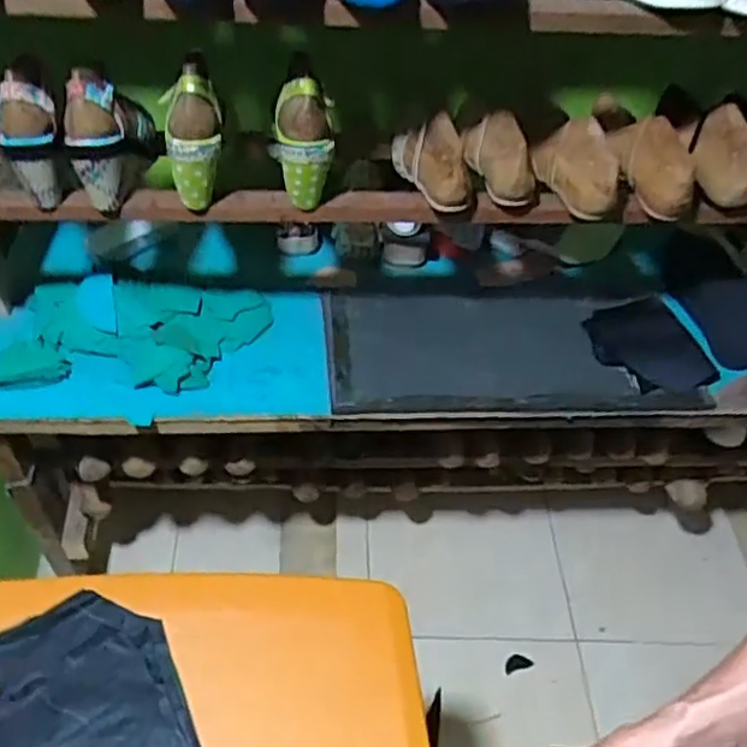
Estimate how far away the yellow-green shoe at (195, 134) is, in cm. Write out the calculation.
Edges: (187, 56), (206, 211)
Physical span across the view: about 17.9 cm
Span in pixels = sqrt((206 - 187)^2 + (211 - 56)^2) = 156 px
Focal length: about 730 px
Distance = focal length * physical span / span in pixels = 730 * 17.9 / 156 = 83.8 cm
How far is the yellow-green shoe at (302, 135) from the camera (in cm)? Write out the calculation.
Edges: (311, 76), (295, 207)
Physical span across the view: about 15.4 cm
Span in pixels = sqrt((311 - 295)^2 + (207 - 76)^2) = 132 px
Distance = focal length * physical span / span in pixels = 730 * 15.4 / 132 = 85.2 cm
